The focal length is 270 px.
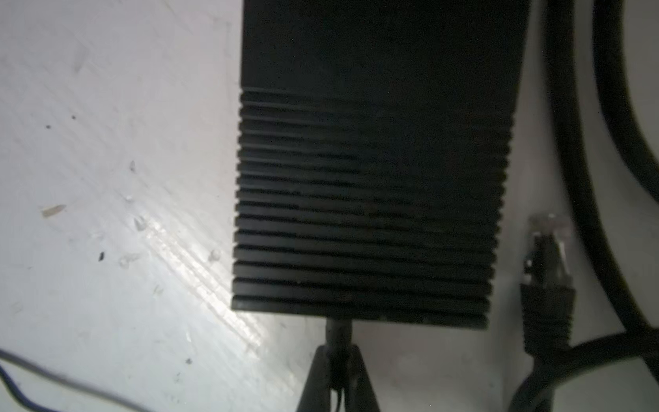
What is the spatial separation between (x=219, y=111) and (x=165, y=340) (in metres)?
0.079

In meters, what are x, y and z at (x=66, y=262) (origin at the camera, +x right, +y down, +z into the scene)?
(-0.092, 0.019, 0.097)

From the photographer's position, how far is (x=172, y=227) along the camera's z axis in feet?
0.308

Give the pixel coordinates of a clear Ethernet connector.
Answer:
(548, 255)

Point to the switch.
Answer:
(370, 158)

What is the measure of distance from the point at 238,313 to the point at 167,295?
0.086 ft

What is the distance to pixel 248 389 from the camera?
0.330 feet

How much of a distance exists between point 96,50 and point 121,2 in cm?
1.6

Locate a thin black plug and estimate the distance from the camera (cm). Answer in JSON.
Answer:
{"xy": [338, 333], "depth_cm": 8.5}

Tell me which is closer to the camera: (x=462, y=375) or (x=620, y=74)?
(x=620, y=74)

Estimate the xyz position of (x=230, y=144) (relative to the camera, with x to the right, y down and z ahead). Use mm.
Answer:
(-32, -19, 89)

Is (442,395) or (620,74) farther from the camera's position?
(442,395)

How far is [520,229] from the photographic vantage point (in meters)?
0.090

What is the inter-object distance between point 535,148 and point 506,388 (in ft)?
0.273

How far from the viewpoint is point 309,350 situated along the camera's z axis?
9.8cm

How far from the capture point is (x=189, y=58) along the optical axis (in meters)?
0.086

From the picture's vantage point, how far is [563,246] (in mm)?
90

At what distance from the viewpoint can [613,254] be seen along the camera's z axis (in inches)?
3.54

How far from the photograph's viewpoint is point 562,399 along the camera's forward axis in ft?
0.319
